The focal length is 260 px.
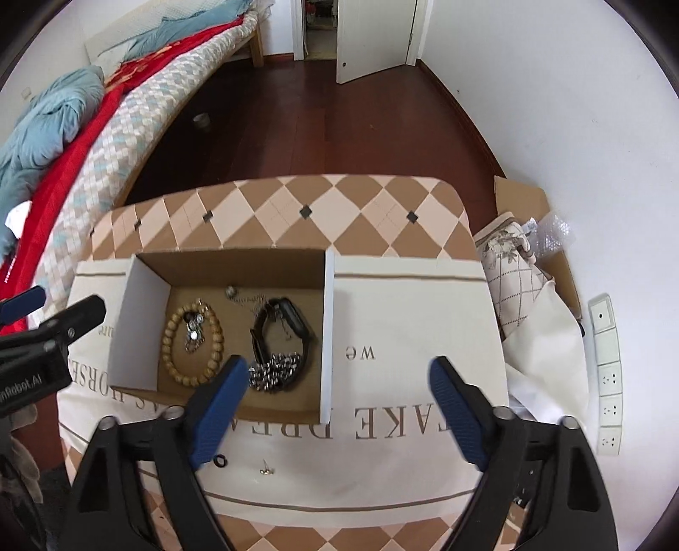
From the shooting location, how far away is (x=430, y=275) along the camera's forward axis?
10.14 inches

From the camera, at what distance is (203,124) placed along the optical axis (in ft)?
3.387

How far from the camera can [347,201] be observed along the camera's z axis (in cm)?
29.0

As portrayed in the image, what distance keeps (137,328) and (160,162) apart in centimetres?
122.1

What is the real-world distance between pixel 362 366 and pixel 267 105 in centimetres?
142.8

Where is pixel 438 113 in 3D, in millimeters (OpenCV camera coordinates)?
(562, -974, 1138)

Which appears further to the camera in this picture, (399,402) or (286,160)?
(286,160)

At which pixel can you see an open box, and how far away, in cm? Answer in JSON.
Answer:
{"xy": [327, 339], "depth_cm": 16.1}

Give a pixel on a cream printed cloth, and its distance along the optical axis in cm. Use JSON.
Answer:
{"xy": [408, 322], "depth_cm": 23.9}

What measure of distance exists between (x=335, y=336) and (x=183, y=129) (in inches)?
59.21

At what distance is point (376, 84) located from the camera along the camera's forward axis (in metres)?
1.240

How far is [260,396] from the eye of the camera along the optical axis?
208 mm

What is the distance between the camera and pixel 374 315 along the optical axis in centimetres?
24.1

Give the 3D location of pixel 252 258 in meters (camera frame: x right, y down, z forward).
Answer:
(-0.066, -0.023, 0.197)

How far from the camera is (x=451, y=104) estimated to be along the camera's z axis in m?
1.144

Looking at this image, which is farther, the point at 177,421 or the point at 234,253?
the point at 234,253

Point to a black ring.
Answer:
[220,461]

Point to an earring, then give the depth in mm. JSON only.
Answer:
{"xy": [266, 469], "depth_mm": 184}

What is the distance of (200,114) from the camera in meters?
1.114

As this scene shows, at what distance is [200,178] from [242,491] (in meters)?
1.079

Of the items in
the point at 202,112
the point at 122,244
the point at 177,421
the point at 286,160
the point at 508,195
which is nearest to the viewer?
the point at 177,421
